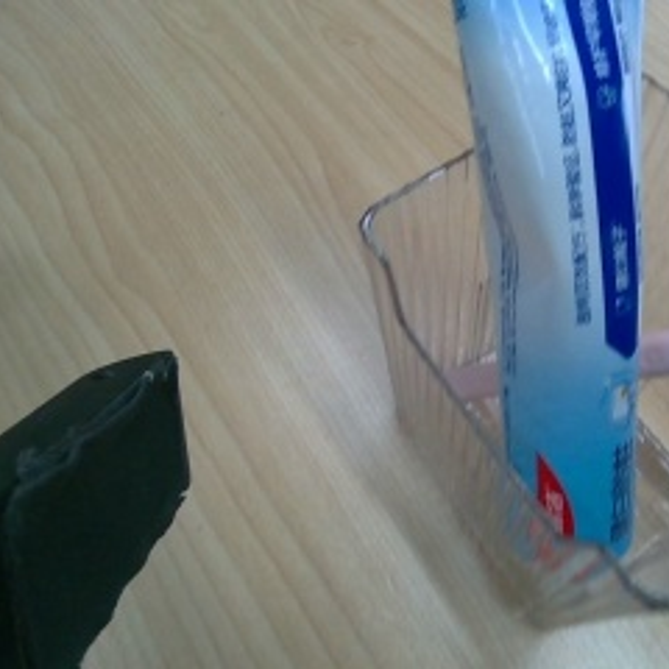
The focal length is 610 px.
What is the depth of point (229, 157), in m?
0.309
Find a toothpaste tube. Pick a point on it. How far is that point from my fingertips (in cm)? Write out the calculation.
Where the fingertips would meet: pixel (476, 369), depth ≈ 11.2 cm
Toothpaste tube: pixel (550, 48), depth ≈ 13.1 cm
Forward = object depth - fingertip depth = 13.1 - 11.2 = 1.9 cm
Right of the fingertips ≈ 1.8 cm
Down from the fingertips ≈ -6.8 cm
Straight-line distance = √(forward² + right² + down²) = √(1.9² + 1.8² + (-6.8)²) = 7.3 cm
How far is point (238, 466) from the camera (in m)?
0.225
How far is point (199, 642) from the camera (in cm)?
19.5
